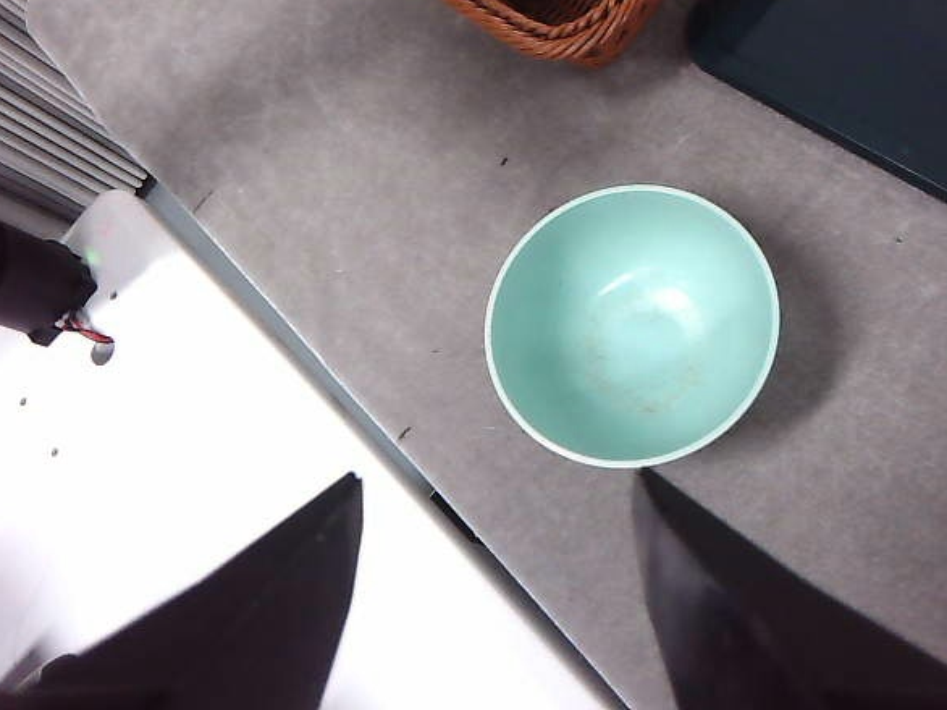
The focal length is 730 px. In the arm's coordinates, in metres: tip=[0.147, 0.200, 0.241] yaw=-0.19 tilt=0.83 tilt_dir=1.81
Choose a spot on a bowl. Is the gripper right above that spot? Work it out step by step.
Bowl: pixel (634, 312)
Spot straight below the gripper: (701, 559)
Offset right in the image ≈ -0.019 m
Offset up in the image ≈ 0.110 m
Image right, in the arm's axes = (cos(yaw), sin(yaw)) = (cos(-0.19), sin(-0.19)) = (0.982, -0.189)
Image up, in the arm's axes = (-sin(yaw), cos(yaw)) = (0.189, 0.982)
Move = offset right * image right + offset up * image up = -0.019 * (0.982, -0.189) + 0.110 * (0.189, 0.982) = (0.002, 0.112) m
Target = tip + move = (0.147, 0.200) + (0.002, 0.112) = (0.149, 0.312) m
Distance to move = sqrt(0.002^2 + 0.112^2) = 0.112 m
Lined up (within 0.02 m)? 0.112 >= 0.02, so no
